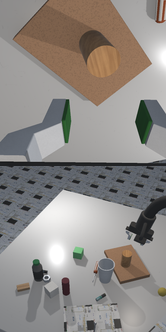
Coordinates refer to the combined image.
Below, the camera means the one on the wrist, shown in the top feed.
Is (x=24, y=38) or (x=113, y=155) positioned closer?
(x=24, y=38)

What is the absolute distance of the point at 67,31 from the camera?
0.249 meters

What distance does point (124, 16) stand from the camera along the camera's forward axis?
27.1 cm

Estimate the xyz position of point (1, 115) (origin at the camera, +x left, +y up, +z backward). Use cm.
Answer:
(18.0, -7.3, -34.7)

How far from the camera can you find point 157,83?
37.3 cm

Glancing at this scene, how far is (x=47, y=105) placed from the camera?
0.352 m

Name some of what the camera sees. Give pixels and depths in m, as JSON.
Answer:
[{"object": "cylinder", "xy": [99, 54], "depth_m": 0.198}, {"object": "box", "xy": [63, 37], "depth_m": 0.253}]

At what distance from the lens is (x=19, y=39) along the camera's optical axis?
24.4 cm

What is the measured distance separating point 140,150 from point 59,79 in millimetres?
416

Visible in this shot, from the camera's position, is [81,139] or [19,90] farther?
[81,139]

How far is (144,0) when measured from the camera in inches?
10.26

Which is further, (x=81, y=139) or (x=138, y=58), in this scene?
(x=81, y=139)

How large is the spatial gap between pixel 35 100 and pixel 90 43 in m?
0.193

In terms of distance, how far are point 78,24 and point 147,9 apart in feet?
0.436

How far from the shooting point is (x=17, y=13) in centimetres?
24.3

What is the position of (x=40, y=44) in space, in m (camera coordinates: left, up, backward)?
(0.069, 0.062, -0.254)

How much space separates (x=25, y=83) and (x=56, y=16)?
0.148m

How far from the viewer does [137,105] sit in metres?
0.403
